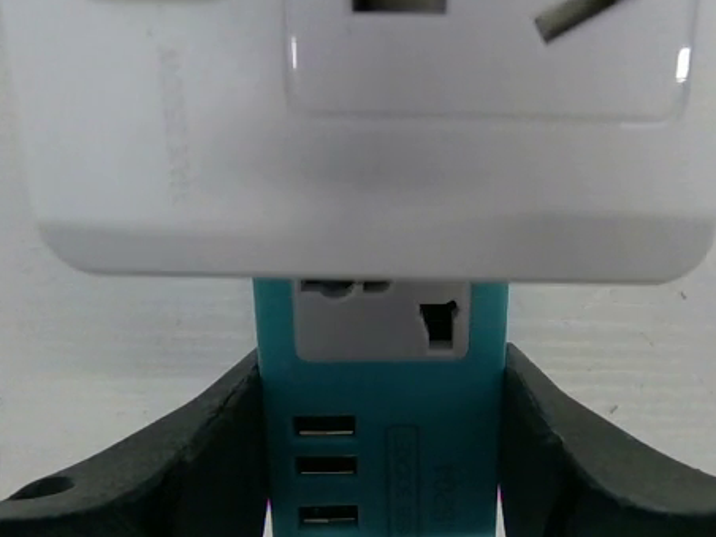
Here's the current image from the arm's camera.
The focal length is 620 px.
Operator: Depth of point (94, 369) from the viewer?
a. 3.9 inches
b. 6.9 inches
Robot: b. 6.9 inches
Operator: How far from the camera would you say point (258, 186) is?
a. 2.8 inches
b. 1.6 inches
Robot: a. 2.8 inches
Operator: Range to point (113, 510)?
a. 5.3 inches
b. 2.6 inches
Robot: b. 2.6 inches
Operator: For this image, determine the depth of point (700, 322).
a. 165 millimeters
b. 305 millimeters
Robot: a. 165 millimeters
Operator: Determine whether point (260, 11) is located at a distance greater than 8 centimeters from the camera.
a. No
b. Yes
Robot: a. No
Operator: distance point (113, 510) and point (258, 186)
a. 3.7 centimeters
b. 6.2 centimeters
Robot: a. 3.7 centimeters
